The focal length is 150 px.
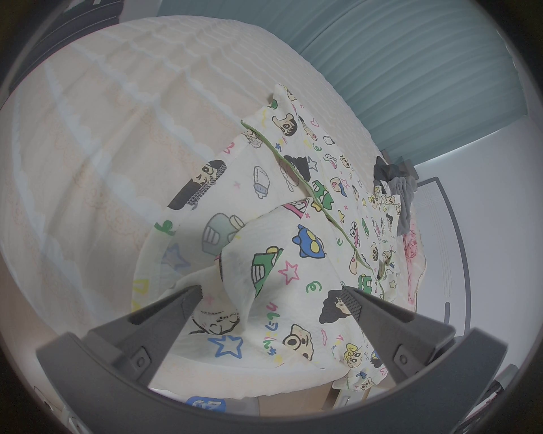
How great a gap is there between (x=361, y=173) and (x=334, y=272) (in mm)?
377

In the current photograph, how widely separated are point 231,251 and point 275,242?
1.62 inches

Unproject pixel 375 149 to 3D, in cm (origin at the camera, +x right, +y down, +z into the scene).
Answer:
(74.0, -48.2, 84.8)

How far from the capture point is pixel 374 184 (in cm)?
46.7

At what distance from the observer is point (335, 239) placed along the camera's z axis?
0.200 meters

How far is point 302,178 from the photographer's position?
0.186 meters

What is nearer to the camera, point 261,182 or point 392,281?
point 261,182

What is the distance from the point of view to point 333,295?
0.550ft

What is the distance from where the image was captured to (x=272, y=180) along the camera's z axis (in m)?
0.165

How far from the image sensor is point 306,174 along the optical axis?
194mm

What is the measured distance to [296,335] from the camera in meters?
0.114

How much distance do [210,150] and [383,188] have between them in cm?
60.8

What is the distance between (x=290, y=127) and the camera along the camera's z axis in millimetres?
201

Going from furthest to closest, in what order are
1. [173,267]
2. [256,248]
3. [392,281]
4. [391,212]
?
[391,212] > [392,281] > [256,248] > [173,267]

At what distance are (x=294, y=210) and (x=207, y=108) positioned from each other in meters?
0.160

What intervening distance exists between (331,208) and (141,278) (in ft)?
0.757

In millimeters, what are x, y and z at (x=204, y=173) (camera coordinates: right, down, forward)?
(-59, -39, 119)

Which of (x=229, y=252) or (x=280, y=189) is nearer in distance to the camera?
(x=229, y=252)

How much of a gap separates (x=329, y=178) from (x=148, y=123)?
0.881 ft

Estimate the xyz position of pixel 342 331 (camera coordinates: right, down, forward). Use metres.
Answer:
(0.099, 0.156, 0.158)

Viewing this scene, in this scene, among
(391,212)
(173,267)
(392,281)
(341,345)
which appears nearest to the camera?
(173,267)

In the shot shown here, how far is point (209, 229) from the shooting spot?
110 millimetres

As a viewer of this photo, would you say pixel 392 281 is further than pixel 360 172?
No
